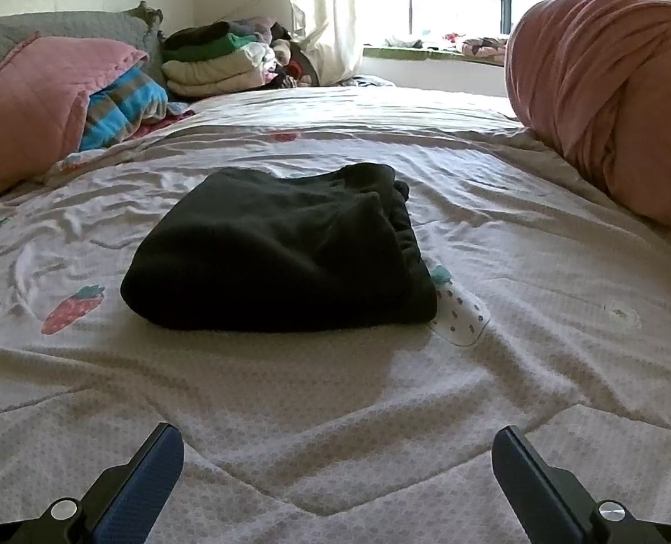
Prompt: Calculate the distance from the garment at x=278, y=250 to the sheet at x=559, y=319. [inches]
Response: 7.5 inches

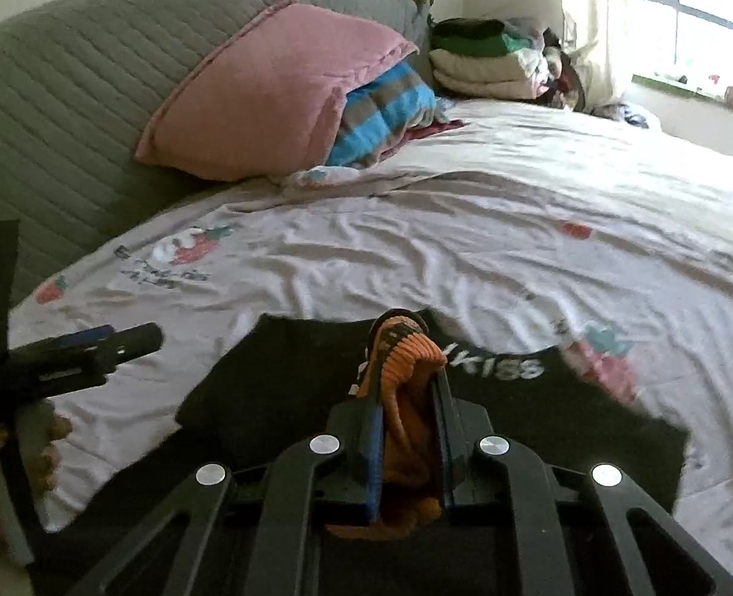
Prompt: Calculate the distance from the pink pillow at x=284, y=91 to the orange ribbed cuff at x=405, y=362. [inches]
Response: 26.4 inches

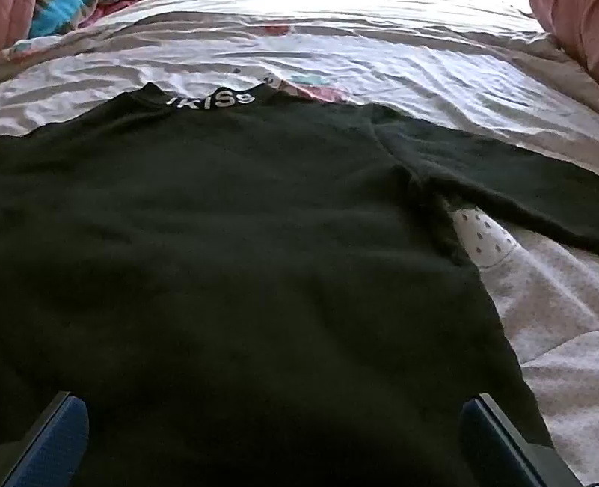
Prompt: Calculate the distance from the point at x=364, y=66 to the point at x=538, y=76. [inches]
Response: 10.3 inches

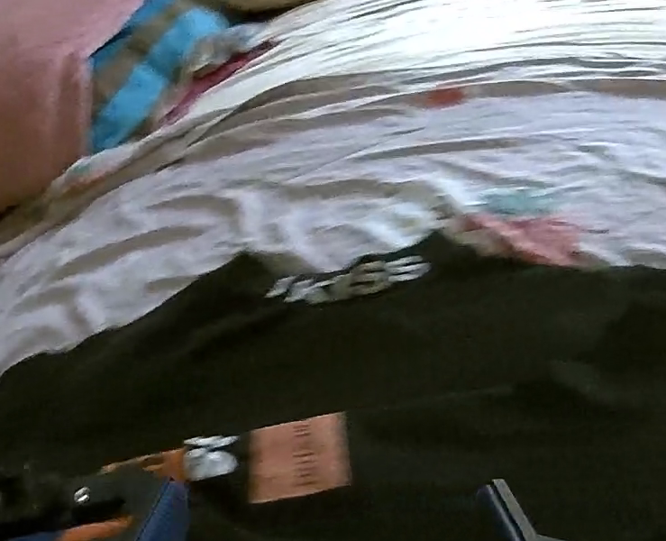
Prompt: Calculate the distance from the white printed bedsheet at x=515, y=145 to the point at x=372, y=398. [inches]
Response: 10.8 inches

